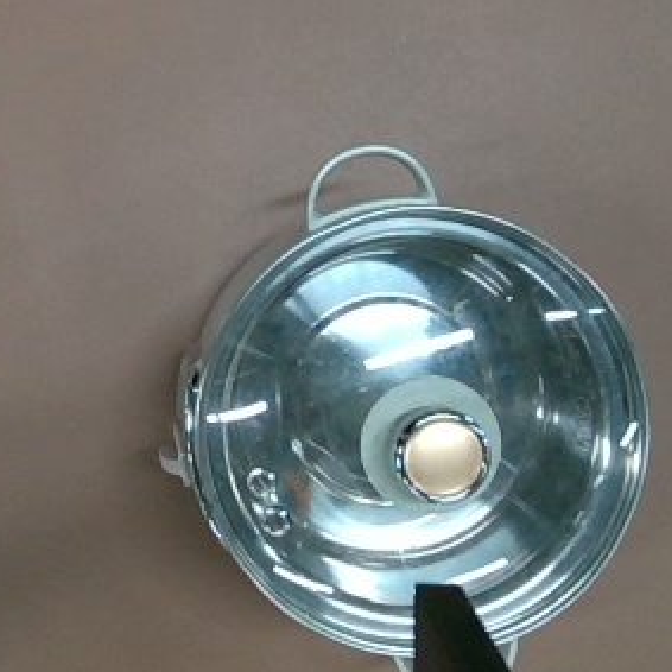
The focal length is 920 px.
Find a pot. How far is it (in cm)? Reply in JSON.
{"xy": [414, 404], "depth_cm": 45.1}
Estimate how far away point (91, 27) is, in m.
0.615
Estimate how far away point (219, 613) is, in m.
0.625
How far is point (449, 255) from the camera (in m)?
0.526
